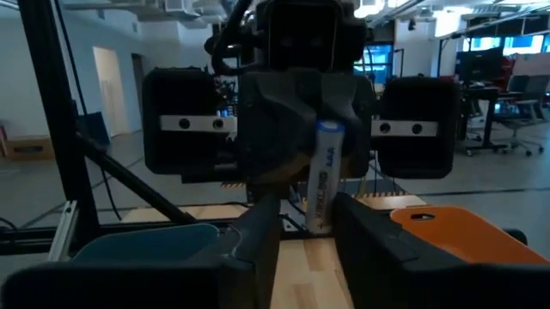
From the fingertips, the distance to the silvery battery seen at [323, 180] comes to 0.015 m.
